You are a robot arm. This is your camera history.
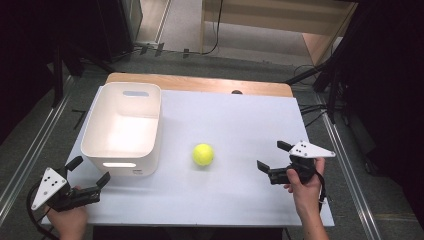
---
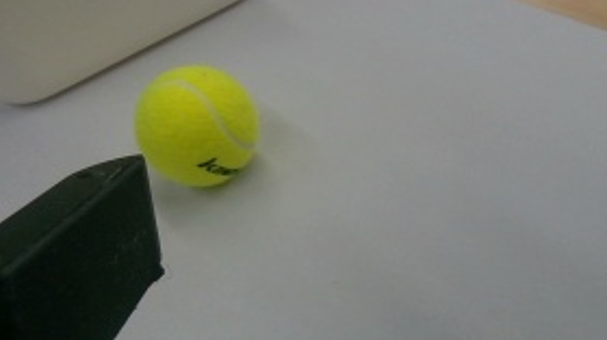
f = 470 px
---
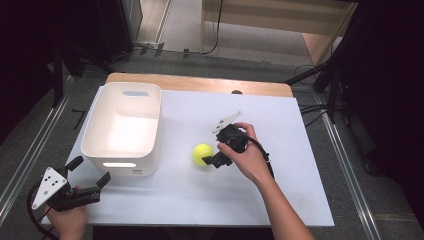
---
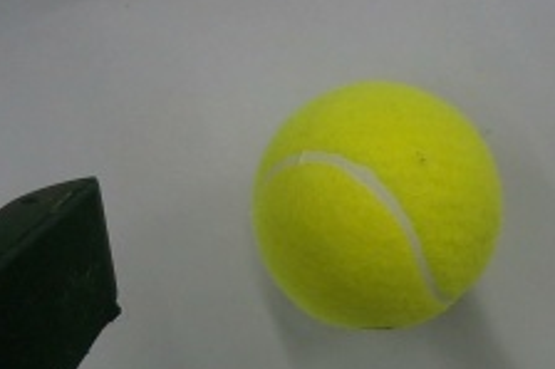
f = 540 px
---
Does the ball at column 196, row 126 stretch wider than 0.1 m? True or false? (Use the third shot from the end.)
false
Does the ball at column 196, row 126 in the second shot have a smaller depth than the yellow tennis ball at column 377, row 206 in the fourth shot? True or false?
false
